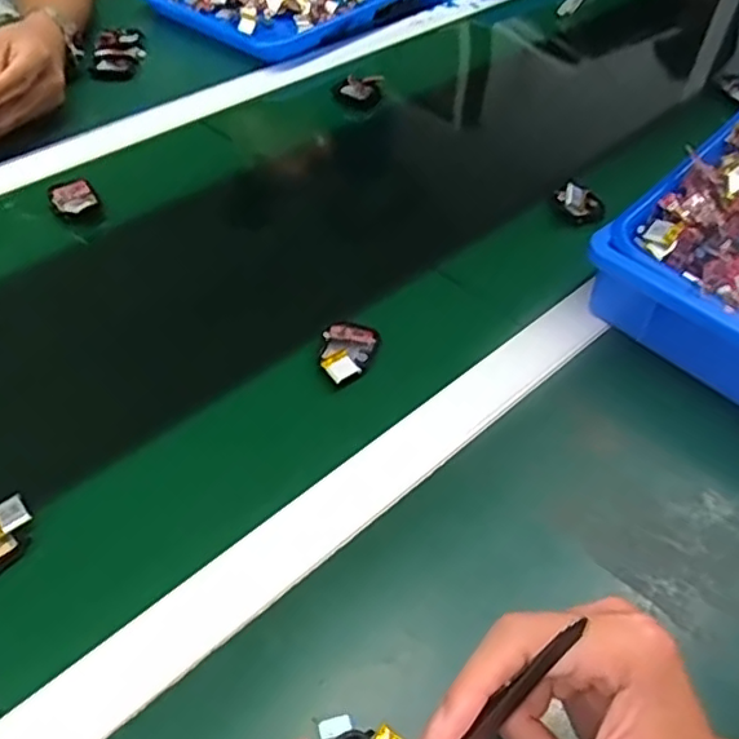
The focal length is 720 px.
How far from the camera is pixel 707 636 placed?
38.2cm

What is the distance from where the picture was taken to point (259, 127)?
1.33 m

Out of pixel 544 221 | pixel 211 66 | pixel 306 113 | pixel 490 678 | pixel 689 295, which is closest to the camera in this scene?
pixel 490 678

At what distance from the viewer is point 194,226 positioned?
1.39 m

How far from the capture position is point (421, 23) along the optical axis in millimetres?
910

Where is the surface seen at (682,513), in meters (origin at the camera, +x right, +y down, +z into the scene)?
(0.190, 0.088, 0.433)

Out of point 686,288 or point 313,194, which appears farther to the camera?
point 313,194

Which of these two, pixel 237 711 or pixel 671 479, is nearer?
pixel 237 711

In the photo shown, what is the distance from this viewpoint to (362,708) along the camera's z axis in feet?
1.15

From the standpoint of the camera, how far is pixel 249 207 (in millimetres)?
1420

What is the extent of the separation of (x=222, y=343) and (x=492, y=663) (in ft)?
4.22

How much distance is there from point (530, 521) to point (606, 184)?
76.4 cm

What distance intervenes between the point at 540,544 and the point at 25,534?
29.2 cm

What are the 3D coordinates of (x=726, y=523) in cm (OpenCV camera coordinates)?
(21.3, 9.3, 42.8)

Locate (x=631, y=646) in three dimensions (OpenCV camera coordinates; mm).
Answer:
(92, 97, 249)

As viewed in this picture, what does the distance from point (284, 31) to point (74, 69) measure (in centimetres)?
25.2

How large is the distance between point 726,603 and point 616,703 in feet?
0.61

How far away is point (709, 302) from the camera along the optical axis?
18.44 inches

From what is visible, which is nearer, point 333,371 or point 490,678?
point 490,678

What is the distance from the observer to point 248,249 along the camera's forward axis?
1.46 m

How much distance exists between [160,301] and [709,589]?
1.19 m

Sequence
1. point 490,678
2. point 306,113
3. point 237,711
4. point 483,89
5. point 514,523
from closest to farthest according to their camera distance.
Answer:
point 490,678
point 237,711
point 514,523
point 306,113
point 483,89

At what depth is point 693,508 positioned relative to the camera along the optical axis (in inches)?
17.17
